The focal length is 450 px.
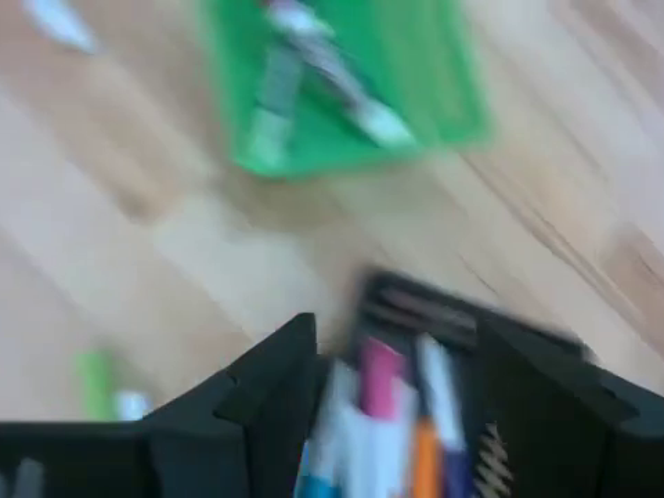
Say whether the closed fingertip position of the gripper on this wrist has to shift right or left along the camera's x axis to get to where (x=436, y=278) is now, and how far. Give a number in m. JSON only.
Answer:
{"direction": "right", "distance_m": 0.040}

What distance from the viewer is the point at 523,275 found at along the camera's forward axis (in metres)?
0.254

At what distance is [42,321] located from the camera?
0.202 m

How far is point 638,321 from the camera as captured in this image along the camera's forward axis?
10.44 inches

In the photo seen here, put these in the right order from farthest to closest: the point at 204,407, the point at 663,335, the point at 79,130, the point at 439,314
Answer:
the point at 663,335 > the point at 79,130 > the point at 439,314 > the point at 204,407

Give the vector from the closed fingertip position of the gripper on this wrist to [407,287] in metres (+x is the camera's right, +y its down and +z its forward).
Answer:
(0.015, -0.003, 0.077)

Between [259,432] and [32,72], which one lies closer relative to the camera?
[259,432]

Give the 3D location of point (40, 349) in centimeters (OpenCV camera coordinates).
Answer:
(-12.5, 4.3, 19.9)

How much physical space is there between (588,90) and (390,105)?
0.478 feet

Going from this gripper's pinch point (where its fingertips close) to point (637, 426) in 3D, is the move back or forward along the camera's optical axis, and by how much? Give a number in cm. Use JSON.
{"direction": "back", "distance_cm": 5.4}

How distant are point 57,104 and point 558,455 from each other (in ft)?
0.808

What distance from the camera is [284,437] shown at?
0.077 meters

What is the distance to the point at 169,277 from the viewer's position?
0.707 ft

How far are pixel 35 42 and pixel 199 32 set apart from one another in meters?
0.077

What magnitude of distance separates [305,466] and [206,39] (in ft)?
0.717

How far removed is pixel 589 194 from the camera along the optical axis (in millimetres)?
275

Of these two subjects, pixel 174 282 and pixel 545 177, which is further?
pixel 545 177

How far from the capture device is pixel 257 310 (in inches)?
8.68

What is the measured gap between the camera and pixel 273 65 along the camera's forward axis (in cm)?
24.2

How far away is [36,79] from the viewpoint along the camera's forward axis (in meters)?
0.220

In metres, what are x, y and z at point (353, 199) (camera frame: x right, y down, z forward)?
(0.012, -0.026, 0.241)

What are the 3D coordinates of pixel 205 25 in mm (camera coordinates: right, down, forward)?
(-67, -119, 243)

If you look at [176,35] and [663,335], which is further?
[663,335]

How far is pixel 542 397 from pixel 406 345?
15.5 cm

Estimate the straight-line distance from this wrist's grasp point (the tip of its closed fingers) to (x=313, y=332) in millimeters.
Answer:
24

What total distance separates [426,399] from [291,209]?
0.118 meters

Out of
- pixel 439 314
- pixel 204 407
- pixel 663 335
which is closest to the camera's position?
pixel 204 407
